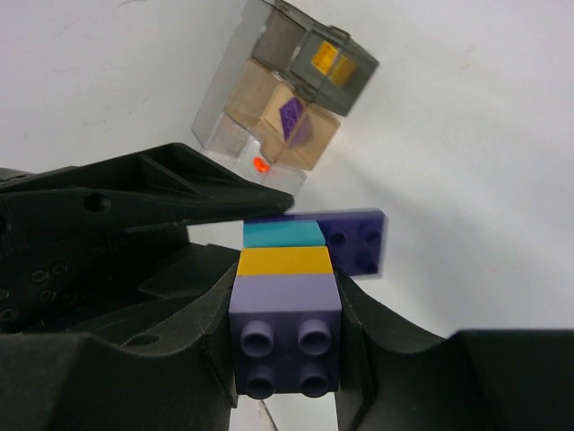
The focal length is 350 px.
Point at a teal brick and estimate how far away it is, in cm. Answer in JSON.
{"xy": [278, 233], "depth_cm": 14.1}
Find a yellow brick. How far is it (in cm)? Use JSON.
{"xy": [278, 260], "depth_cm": 12.0}
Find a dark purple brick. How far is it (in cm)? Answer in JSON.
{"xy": [290, 112], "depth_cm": 46.8}
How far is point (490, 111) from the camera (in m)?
0.313
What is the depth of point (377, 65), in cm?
40.5
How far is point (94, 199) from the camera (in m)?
0.144
